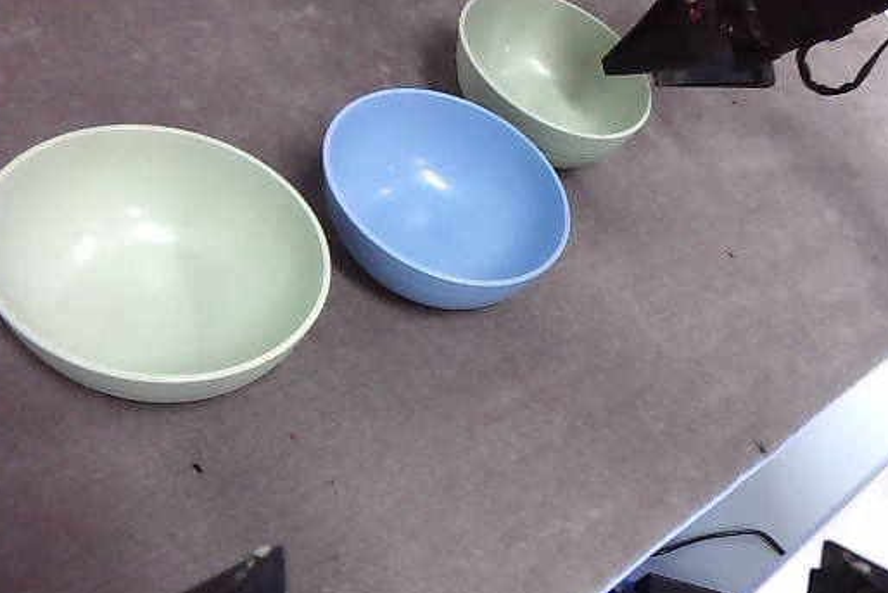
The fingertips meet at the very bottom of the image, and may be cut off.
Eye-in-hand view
Along the approach direction, how far is the top green bowl at [161, 268] past the fingertips?
A: 6.6 cm B: 26.5 cm C: 13.3 cm
B

Relative to my gripper, is the top green bowl at [161, 268] on the left or the right?
A: left B: right
A

vertical offset of the top green bowl at [161, 268] from the tool axis in the gripper's own frame, in cm?
0.4 cm up

Fingertips: closer than 20 cm to the blue bowl at [448, 208]?
A: No B: Yes
A

